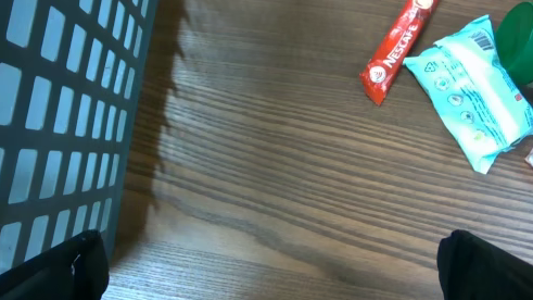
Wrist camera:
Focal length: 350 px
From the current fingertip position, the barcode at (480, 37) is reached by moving 175 millimetres right, 7 millimetres up and 233 millimetres forward.
